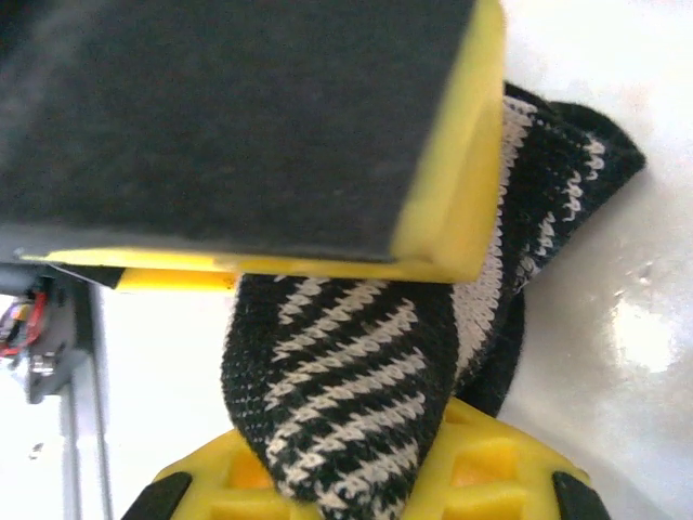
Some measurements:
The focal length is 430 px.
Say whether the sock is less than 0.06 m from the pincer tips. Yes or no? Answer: yes
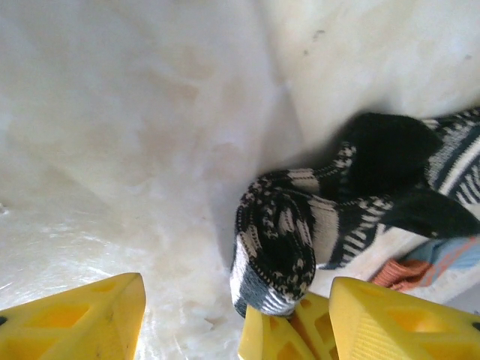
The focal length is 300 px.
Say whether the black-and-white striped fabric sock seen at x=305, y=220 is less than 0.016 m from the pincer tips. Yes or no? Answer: no
